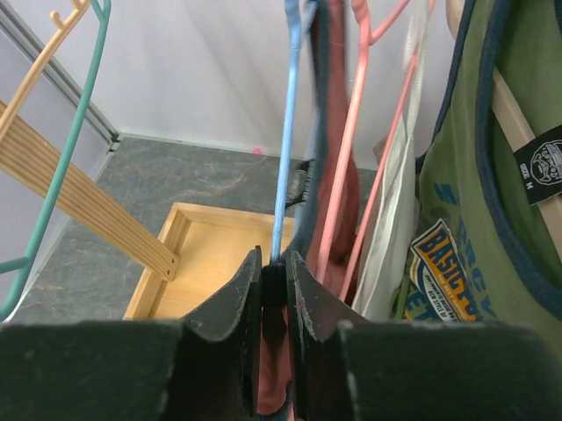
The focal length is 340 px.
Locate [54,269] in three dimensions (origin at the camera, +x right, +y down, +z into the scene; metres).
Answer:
(-0.454, 0.118, 0.683)

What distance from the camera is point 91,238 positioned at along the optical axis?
2.318 feet

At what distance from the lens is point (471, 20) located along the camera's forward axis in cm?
24.7

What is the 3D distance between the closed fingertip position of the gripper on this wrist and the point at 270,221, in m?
0.45

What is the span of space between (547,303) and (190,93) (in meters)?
0.64

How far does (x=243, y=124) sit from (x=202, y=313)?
2.134ft

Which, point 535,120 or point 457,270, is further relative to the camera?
point 457,270

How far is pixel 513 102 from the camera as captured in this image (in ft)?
0.75

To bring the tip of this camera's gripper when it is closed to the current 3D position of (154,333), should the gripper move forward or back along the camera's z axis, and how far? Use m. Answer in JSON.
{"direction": "back", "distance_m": 0.115}

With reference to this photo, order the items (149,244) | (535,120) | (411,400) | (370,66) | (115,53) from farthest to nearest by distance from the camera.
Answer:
(115,53), (149,244), (370,66), (535,120), (411,400)

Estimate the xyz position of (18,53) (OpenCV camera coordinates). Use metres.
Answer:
(-0.498, -0.300, 0.647)

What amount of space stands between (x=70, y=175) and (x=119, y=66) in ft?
1.21

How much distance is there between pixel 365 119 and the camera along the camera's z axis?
587 millimetres

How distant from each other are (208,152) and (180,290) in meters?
0.32

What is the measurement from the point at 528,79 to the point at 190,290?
549 mm

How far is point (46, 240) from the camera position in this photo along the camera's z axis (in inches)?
28.50

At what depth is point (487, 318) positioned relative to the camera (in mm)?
301

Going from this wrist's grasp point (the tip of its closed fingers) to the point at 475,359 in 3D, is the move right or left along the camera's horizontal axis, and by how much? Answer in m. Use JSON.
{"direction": "right", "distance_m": 0.021}

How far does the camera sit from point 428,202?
427mm

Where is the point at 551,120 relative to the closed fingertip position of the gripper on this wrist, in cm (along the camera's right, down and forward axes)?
(16.1, -7.4, 4.9)

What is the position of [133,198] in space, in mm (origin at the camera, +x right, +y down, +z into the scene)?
(-315, -27, 739)

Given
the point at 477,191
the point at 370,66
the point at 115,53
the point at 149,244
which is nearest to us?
the point at 477,191

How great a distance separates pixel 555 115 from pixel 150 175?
721 millimetres

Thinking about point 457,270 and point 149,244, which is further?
point 149,244

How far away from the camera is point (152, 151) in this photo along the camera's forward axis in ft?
2.63

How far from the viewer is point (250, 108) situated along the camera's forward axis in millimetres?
648

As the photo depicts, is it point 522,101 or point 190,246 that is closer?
point 522,101
